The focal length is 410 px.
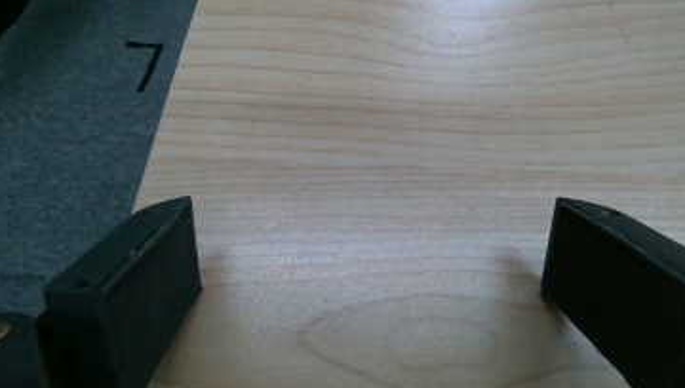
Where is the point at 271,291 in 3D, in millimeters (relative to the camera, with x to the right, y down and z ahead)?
(-17, 24, 100)

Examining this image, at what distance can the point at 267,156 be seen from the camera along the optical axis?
0.386 ft

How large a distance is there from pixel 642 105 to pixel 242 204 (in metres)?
0.124

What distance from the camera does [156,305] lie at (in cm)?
7.1

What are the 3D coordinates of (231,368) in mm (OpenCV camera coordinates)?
(-25, 39, 91)

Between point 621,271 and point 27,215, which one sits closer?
point 621,271

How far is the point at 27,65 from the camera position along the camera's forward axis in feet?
3.425

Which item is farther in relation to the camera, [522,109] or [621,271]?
[522,109]

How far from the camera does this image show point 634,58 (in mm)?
138

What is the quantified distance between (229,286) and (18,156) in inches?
42.69

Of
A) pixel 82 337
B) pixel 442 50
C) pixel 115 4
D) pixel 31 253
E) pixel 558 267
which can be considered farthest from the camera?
pixel 115 4

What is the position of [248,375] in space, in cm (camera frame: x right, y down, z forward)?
(-2.1, 4.0, 9.1)

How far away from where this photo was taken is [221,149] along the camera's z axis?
0.119 metres

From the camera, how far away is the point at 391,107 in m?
0.127

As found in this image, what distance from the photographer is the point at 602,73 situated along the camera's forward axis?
0.441 ft

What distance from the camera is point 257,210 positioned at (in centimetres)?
11.0

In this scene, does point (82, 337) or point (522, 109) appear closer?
point (82, 337)

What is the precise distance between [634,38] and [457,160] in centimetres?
8.4

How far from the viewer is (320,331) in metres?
0.095

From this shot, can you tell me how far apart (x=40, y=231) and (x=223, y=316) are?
0.946m

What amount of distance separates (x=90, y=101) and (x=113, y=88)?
0.204ft

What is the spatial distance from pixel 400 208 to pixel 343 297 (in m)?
0.028

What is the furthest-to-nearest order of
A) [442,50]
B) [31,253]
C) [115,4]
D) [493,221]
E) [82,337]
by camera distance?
1. [115,4]
2. [31,253]
3. [442,50]
4. [493,221]
5. [82,337]
